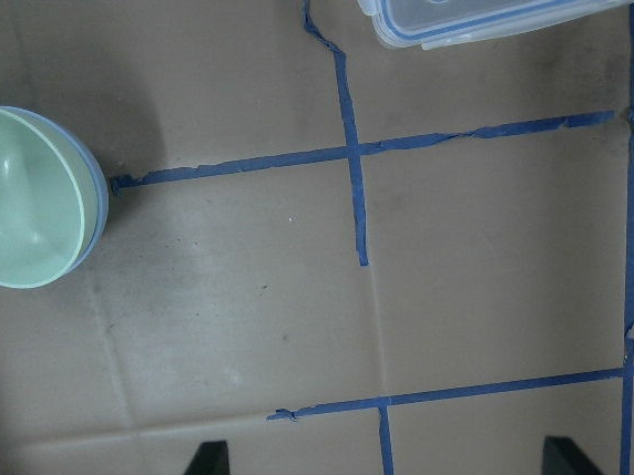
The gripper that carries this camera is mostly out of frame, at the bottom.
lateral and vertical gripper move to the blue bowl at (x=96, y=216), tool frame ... 20.0 cm left, 7.2 cm up.
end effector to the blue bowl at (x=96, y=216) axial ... 23.3 cm.
